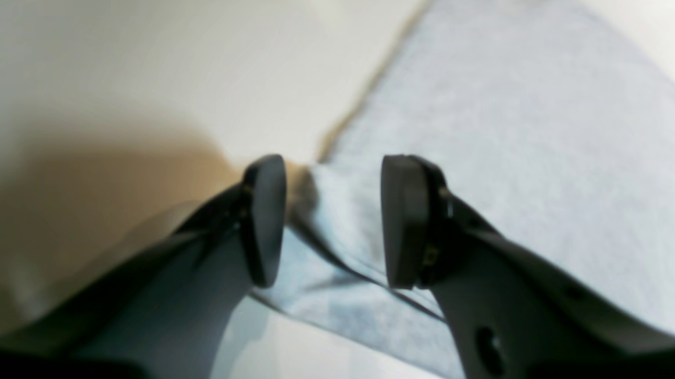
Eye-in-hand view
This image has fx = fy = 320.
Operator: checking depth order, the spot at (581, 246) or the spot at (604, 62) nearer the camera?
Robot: spot at (581, 246)
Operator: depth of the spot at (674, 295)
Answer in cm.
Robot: 21.0
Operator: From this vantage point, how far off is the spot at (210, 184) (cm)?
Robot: 15.1
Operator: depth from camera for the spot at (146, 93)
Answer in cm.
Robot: 15.7
